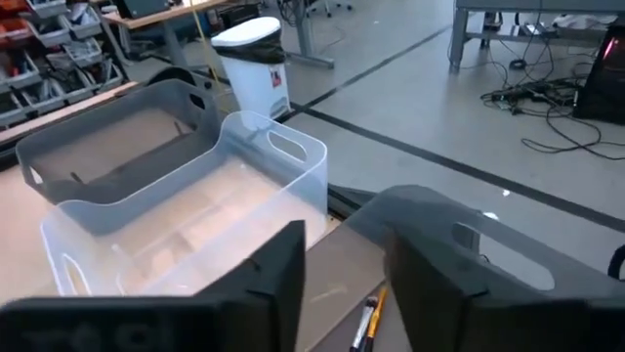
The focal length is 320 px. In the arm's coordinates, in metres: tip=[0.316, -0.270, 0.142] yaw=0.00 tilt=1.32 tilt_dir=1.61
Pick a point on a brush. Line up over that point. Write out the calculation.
Brush: at (366, 318)
Where the gripper would land: below the image
Error right in the image: about 0.006 m
Error up in the image: about 0.047 m
Image right, in the arm's axes = (cos(yaw), sin(yaw)) = (cos(0.00), sin(0.00)) = (1.000, 0.000)
Image up, in the arm's axes = (-sin(yaw), cos(yaw)) = (0.000, 1.000)
Move = error right * image right + error up * image up = 0.006 * (1.000, 0.000) + 0.047 * (0.000, 1.000) = (0.006, 0.047) m
New position = tip + move = (0.316, -0.270) + (0.006, 0.047) = (0.322, -0.223) m
Distance to move = sqrt(0.006^2 + 0.047^2) = 0.047 m
Lined up already (within 0.02 m)? 0.047 >= 0.02, so no
